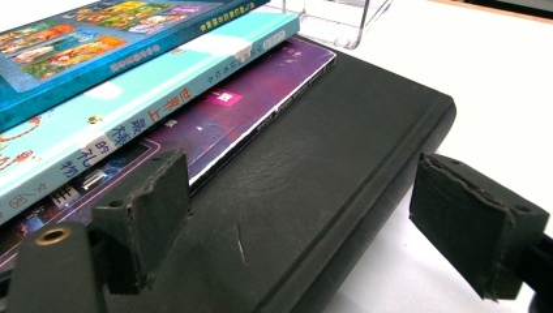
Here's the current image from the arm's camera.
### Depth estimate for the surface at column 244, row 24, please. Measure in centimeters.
About 17.5 cm from the camera.

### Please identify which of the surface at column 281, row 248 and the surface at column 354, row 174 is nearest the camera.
The surface at column 281, row 248 is closer.

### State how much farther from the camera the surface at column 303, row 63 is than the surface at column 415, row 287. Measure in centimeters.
By about 4.2 cm.

